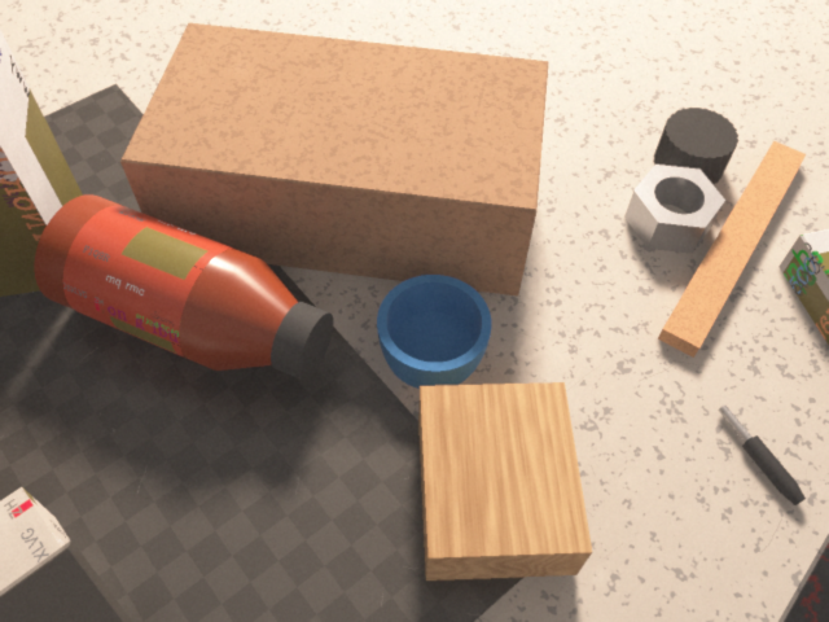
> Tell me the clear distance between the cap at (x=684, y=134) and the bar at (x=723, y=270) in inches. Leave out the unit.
0.5
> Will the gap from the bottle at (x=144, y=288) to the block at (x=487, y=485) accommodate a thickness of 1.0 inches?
yes
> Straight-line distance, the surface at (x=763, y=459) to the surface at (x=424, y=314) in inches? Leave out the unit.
6.2
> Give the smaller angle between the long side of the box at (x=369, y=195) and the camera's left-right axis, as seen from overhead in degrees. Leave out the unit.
8
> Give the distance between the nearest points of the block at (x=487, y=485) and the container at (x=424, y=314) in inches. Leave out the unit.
0.4
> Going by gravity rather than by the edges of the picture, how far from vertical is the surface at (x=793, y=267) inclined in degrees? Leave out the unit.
0
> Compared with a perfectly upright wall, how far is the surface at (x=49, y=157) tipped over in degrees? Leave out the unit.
0
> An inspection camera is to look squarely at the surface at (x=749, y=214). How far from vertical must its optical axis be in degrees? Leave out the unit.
0
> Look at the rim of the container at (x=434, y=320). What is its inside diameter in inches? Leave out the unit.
1.6
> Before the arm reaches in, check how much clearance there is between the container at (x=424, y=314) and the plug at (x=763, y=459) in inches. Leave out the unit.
4.1
